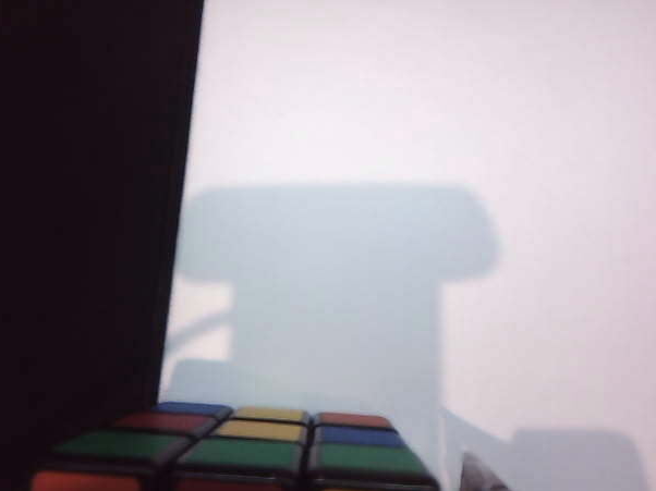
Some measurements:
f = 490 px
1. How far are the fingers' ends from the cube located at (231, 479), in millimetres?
about 28 mm
